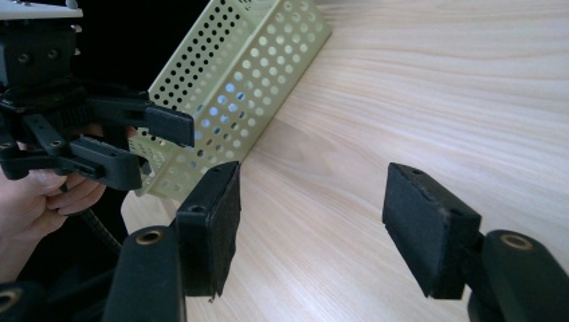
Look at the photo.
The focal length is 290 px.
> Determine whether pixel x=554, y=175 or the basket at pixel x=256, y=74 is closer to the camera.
pixel x=554, y=175
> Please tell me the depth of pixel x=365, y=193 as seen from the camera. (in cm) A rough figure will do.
23 centimetres
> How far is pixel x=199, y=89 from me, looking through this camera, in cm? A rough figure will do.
49 centimetres
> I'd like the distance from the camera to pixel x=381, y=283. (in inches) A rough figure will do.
8 inches
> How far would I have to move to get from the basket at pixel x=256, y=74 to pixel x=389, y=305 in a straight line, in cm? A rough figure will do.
25 centimetres
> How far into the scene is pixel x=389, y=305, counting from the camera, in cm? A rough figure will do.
18 centimetres
